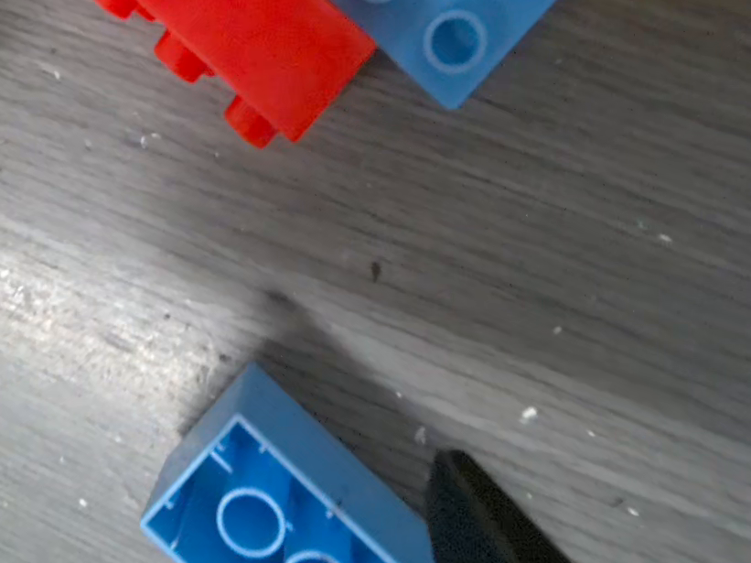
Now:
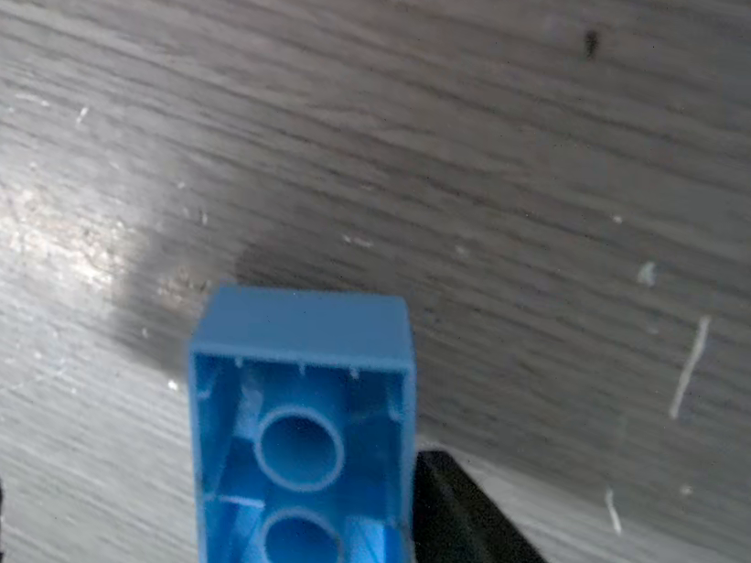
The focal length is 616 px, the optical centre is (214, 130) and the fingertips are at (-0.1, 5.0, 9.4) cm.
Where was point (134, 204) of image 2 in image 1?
[56, 360]
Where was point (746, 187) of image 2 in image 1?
[481, 377]
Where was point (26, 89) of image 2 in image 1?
out of view
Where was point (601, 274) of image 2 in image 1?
[390, 434]
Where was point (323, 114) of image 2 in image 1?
[194, 304]
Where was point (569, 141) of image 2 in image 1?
[363, 337]
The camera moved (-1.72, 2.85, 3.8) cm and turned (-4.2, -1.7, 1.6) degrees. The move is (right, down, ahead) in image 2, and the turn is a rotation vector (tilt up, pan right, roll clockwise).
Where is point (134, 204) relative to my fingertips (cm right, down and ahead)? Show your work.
In image 1: (56, 360)
Lens distortion: small, but non-square pixels can throw off triangulation
Depth ≈ 11.2 cm
Right of the camera = (x − centre x) × depth / focal length = (134 − 214) × 11.2 / 616 = -1.5 cm
Down from the camera = (y − centre y) × depth / focal length = (204 − 130) × 11.2 / 616 = 1.3 cm
Offset = (right, down, depth) − fingertips = (-1.5, 1.3, 11.2) − (-0.1, 5.0, 9.4) = (-1.4, -3.7, 1.8) cm
If I closed now, would that point be between the fingertips? no
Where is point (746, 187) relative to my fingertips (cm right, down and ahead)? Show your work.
In image 1: (481, 377)
Lens distortion: small
Without the rotation = (481, 377) rotated by (4.2, 1.7, -1.6) degrees = (502, 321)
Shift in x = 502 − 746 = -244 px
Pixels from centre = 502 − 214 = 288 px
Depth = (focal length × move right − pixels from centre × move ahead) / shift = (616 × (-1.72) − 288 × 3.8) / (-244) = (-1059.52 − 1094.4) / (-244) = -2153.92 / (-244) = 8.8 cm
Right of the camera = (x − centre x) × depth / focal length = (746 − 214) × 8.8 / 616 = 7.6 cm
Down from the camera = (y − centre y) × depth / focal length = (187 − 130) × 8.8 / 616 = 0.8 cm
Offset = (right, down, depth) − fingertips = (7.6, 0.8, 8.8) − (-0.1, 5.0, 9.4) = (7.7, -4.2, -0.6) cm
If I closed now, would that point be between the fingertips? no
